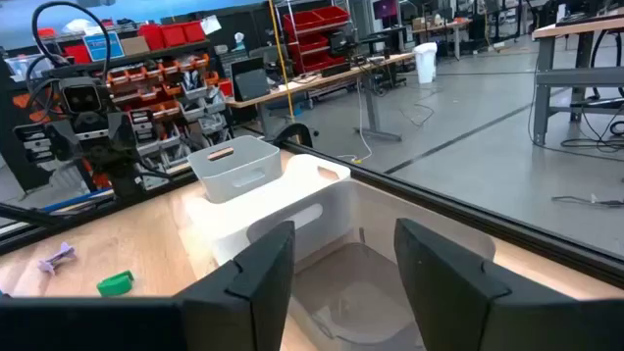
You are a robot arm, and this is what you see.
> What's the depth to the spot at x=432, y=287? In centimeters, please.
The estimated depth of the spot at x=432, y=287 from the camera is 7.9 cm.
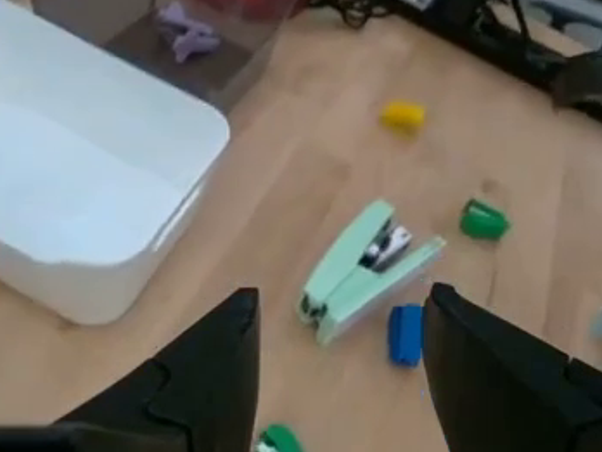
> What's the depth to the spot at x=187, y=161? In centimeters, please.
The estimated depth of the spot at x=187, y=161 from the camera is 37.7 cm.
